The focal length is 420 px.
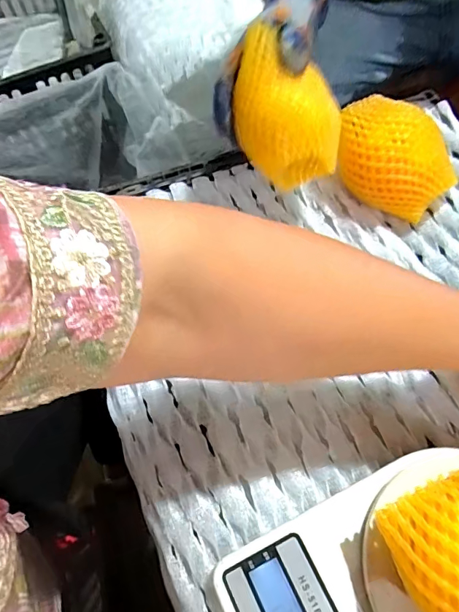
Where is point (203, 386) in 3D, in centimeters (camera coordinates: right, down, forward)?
(-2.1, 6.4, 32.7)

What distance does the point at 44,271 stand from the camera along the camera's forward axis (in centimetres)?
14.6

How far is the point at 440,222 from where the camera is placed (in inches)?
15.71

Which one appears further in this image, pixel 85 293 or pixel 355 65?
pixel 355 65

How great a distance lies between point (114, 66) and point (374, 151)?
56.1 cm

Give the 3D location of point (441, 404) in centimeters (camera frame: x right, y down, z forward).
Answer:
(16.3, 7.6, 31.6)

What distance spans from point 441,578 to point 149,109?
710 millimetres

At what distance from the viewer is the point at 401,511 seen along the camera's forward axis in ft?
0.729

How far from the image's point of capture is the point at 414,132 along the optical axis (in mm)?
365

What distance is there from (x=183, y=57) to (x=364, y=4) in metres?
0.284

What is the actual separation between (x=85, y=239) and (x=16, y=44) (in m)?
1.025

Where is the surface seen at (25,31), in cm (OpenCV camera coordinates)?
(-43.4, -58.0, 92.0)

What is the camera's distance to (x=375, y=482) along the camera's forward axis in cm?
27.3

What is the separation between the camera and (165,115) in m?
0.702

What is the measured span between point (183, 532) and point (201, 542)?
0.048 ft

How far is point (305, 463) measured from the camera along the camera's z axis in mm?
296

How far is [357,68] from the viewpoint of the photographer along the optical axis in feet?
1.824

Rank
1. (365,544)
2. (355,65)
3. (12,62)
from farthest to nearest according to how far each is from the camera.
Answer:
1. (12,62)
2. (355,65)
3. (365,544)

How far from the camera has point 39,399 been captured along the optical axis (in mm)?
178

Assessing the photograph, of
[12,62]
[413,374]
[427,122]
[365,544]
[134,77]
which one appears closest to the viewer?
[365,544]

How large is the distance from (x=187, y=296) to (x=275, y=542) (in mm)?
176

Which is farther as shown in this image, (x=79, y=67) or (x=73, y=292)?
(x=79, y=67)

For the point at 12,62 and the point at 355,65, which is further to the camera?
the point at 12,62
